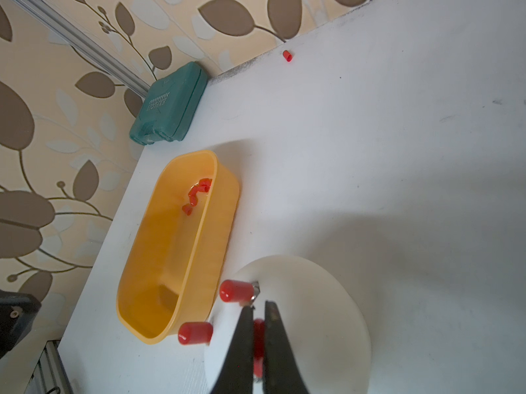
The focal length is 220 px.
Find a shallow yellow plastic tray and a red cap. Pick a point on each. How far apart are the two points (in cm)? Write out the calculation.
Shallow yellow plastic tray: pixel (170, 278), depth ≈ 38.3 cm
Red cap: pixel (196, 331), depth ≈ 13.8 cm
Gap in the image plane ≈ 12.5 cm
Depth gap = 38.3 - 13.8 = 24.5 cm
Distance = √(gap in the image plane² + depth gap²) = √(12.5² + 24.5²) = 27.5 cm
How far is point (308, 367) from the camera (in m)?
0.111
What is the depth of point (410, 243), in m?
0.195
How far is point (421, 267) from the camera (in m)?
0.184
